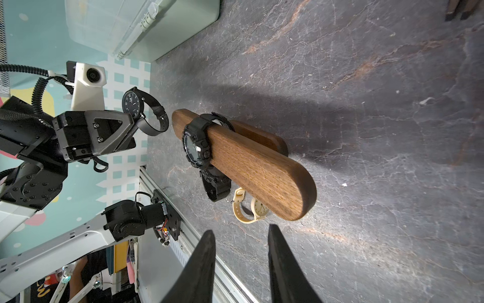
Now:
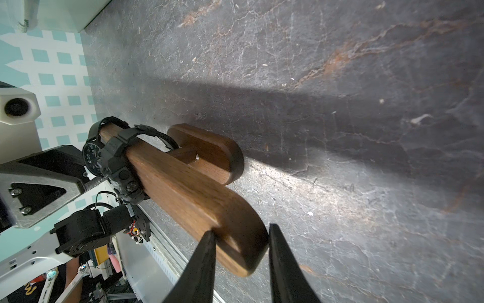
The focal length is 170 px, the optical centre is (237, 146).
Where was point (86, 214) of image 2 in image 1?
[129, 202]
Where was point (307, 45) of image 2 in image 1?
[342, 60]
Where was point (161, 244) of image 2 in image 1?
[190, 242]
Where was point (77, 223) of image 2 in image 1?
[121, 207]
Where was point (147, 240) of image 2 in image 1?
[176, 239]
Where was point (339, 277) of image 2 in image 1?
[370, 240]
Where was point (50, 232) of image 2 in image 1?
[101, 214]
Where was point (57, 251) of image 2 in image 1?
[105, 228]
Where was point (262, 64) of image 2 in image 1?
[307, 74]
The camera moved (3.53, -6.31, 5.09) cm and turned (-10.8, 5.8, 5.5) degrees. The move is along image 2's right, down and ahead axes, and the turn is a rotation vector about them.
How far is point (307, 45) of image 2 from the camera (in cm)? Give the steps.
In image 1: (342, 60)
Lens distortion: small, but non-square pixels can throw off triangulation
Depth ≈ 12.3 cm
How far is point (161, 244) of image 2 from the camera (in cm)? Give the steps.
In image 1: (190, 242)
Lens distortion: small, but non-square pixels can throw off triangulation
Depth ≈ 41.3 cm
